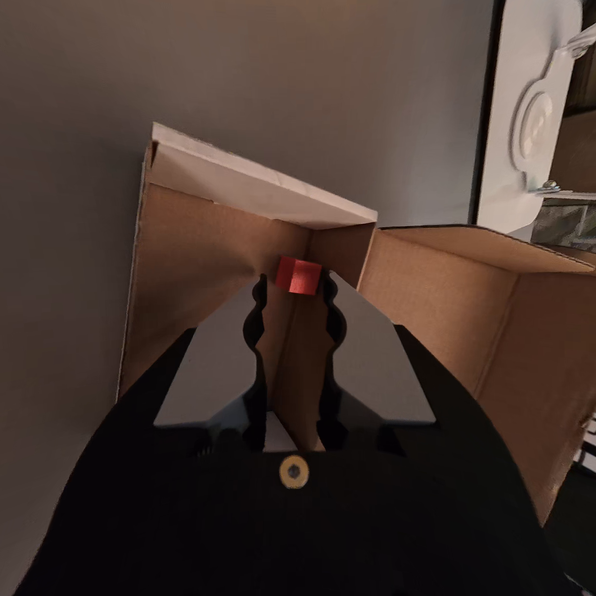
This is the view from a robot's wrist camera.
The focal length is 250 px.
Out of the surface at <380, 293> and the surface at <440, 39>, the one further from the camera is the surface at <440, 39>.
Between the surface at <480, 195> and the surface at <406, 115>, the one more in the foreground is the surface at <406, 115>.
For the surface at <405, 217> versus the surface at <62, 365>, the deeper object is the surface at <405, 217>.
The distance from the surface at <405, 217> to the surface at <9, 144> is two hundred thirty-nine millimetres.
